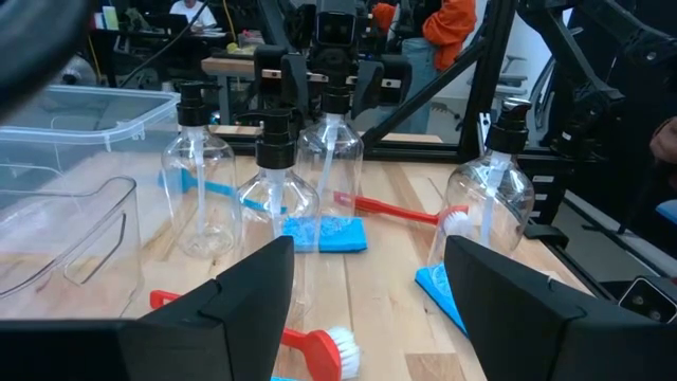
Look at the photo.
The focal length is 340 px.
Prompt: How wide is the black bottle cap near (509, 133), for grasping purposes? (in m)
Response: 0.025

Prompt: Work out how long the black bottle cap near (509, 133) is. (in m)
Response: 0.042

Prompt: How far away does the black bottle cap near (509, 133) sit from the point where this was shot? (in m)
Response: 0.265

